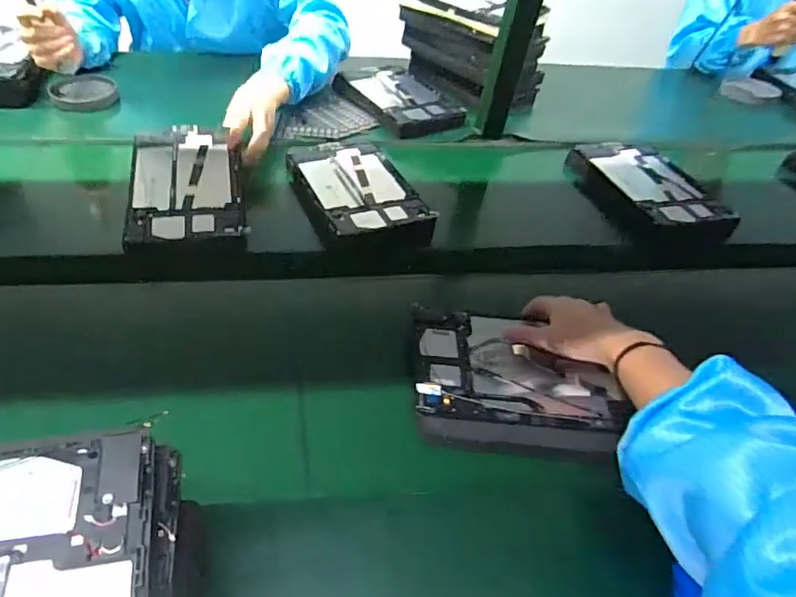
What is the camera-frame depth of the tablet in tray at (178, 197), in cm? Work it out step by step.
Edge pixels: (185, 125), (185, 252)
Physical size across the view ~ 18.0 cm
Apparent size = 252 - 125 = 127 px
Focal length ~ 510 px
Depth = focal length * physical size / apparent size = 510 * 18.0 / 127 = 72.3 cm
